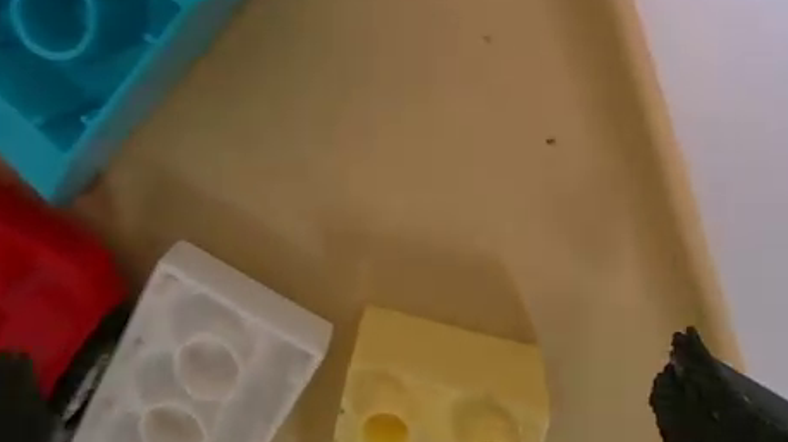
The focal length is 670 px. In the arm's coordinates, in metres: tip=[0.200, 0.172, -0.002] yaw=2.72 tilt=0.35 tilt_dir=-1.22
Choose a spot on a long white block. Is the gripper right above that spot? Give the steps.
Long white block: at (186, 387)
Going straight down, the gripper lands at: (369, 323)
Offset right in the picture ≈ -0.031 m
Offset up in the picture ≈ -0.013 m
Picture right, in the arm's axes = (cos(yaw), sin(yaw)) = (cos(2.72), sin(2.72)) = (-0.912, 0.409)
Picture up, in the arm's axes = (-sin(yaw), cos(yaw)) = (-0.409, -0.912)
Move = offset right × picture right + offset up × picture up = -0.031 × (-0.912, 0.409) + (-0.013) × (-0.409, -0.912) = (0.034, -0.001) m
Target = tip + move = (0.200, 0.172) + (0.034, -0.001) = (0.234, 0.171) m
Distance to move = √(0.034² + (-0.001)²) = 0.034 m
Lined up (within 0.02 m)? 0.034 ≥ 0.02, so no
